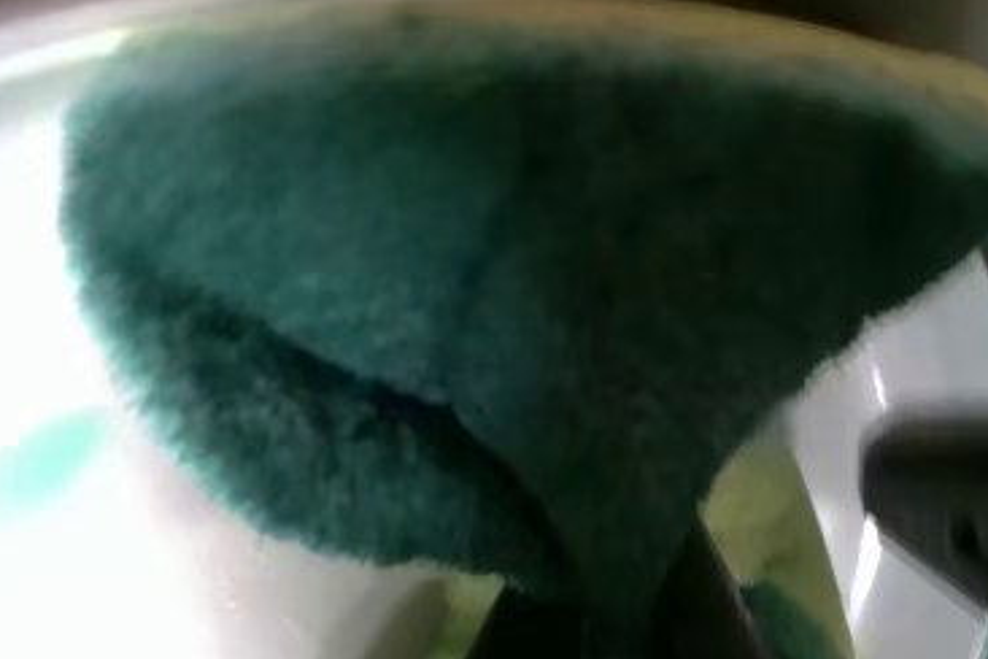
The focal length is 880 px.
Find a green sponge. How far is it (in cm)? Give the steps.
Pixel: (489, 230)
Edge pixels: (68, 180), (819, 359)
Apparent size = sqrt((819 - 68)^2 + (359 - 180)^2) = 772 px
Physical size ≈ 7.6 cm
Depth = focal length * physical size / apparent size = 880 * 7.6 / 772 = 8.7 cm
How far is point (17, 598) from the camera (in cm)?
8.5
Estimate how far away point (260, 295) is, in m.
0.084
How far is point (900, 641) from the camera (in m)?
0.168
